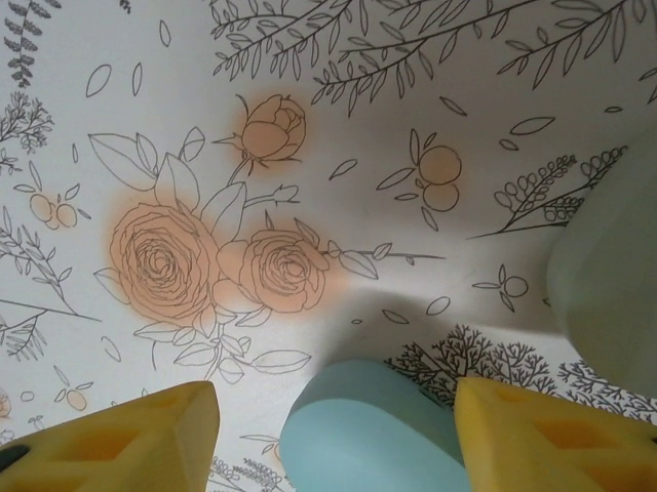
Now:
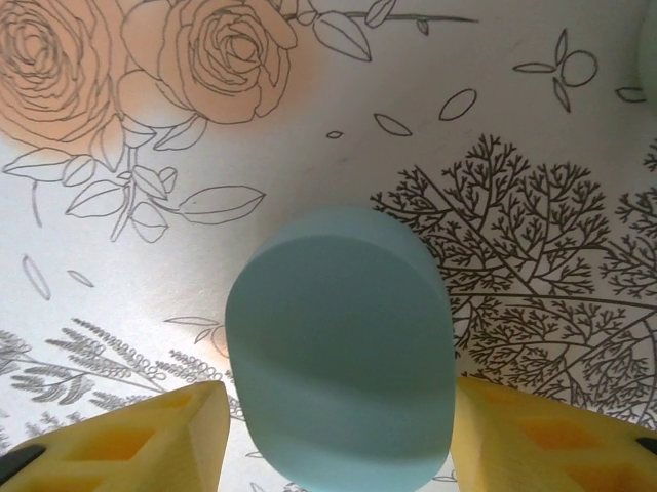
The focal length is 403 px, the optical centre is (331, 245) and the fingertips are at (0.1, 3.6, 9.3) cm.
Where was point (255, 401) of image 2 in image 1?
out of view
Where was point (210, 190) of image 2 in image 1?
[274, 352]
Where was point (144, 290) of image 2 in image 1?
[226, 415]
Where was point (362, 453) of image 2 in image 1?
out of view
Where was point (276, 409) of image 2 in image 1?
out of view
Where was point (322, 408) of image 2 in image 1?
out of view
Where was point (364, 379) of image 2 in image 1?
out of view
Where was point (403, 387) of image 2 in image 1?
out of view
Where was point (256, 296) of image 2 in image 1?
[306, 438]
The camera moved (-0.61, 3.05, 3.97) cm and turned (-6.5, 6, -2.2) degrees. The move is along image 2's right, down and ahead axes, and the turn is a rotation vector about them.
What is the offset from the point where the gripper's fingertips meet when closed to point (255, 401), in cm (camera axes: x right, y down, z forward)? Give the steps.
Same point in image 1: out of view, so can't triangulate
Depth ≈ 8.3 cm
Right of the camera = (x − centre x) × depth / focal length = (255 − 331) × 8.3 / 403 = -1.6 cm
Down from the camera = (y − centre y) × depth / focal length = (401 − 245) × 8.3 / 403 = 3.2 cm
From the fingertips = (right, down, depth) − fingertips = (-1.6, 3.2, 8.3) − (0.1, 3.6, 9.3) = (-1.7, -0.4, -1.0) cm
Between the fingers? yes
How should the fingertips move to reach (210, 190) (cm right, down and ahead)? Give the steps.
Same point in image 1: (274, 352)
Lens distortion: small
With the camera's turn undone = (274, 352) rotated by (6.5, -6, 2.2) degrees = (229, 303)
Disparity in y = 303 − 190 = 113 px
Pixels from centre = 303 − 245 = 58 px
Depth = (focal length × move down − pixels from centre × move ahead) / disparity = (403 × 3.05 − 58 × 3.97) / 113 = (1229.15 − 230.26) / 113 = 998.89 / 113 = 8.8 cm
Right of the camera = (x − centre x) × depth / focal length = (210 − 331) × 8.8 / 403 = -2.6 cm
Down from the camera = (y − centre y) × depth / focal length = (190 − 245) × 8.8 / 403 = -1.2 cm
From the fingertips = (right, down, depth) − fingertips = (-2.6, -1.2, 8.8) − (0.1, 3.6, 9.3) = (-2.7, -4.8, -0.5) cm
Between the fingers? no
